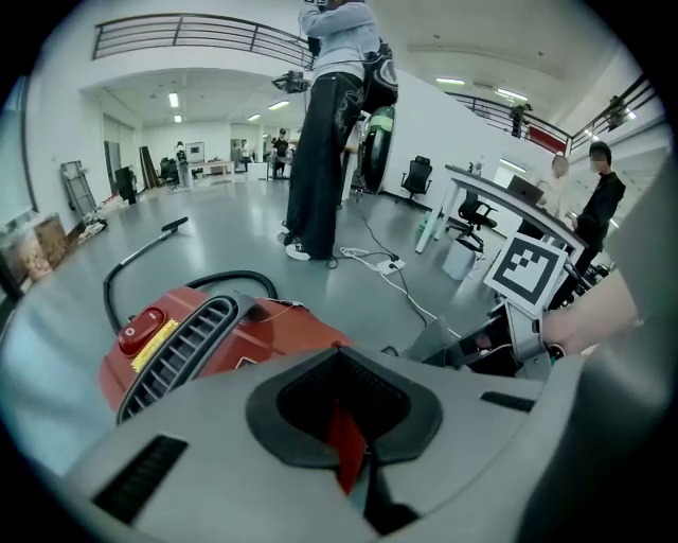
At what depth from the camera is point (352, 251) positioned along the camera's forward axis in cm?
112.8

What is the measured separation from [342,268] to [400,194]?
3782mm

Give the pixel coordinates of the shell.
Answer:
(211, 333)

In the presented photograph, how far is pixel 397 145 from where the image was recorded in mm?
3308

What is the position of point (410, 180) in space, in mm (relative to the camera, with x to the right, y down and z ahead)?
(1680, -2060, 3261)

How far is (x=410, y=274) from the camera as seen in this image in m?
1.016

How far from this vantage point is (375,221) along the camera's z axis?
185.5cm

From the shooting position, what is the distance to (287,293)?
2.356ft

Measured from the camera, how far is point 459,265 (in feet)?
3.317

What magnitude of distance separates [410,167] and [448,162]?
92.1 centimetres

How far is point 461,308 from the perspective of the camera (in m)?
0.802

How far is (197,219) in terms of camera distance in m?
1.241

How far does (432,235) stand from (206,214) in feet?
8.575

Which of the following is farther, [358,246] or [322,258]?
[358,246]

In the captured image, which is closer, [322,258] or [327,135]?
[327,135]

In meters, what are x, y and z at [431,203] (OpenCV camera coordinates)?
(2.274, -1.620, 3.417)

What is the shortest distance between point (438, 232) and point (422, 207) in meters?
2.139

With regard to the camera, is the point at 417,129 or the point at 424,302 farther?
the point at 417,129
